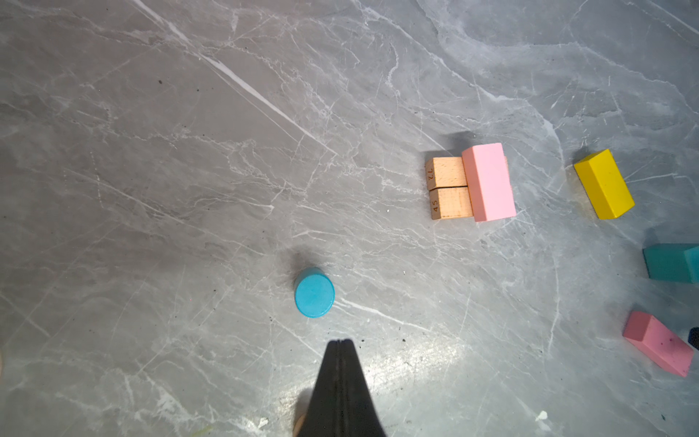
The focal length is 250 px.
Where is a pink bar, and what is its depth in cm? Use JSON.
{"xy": [484, 158], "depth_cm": 20.6}
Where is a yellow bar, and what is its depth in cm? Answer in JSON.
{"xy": [598, 170], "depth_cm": 24.4}
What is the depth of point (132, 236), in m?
0.182
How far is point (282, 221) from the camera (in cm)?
20.2
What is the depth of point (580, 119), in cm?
26.6
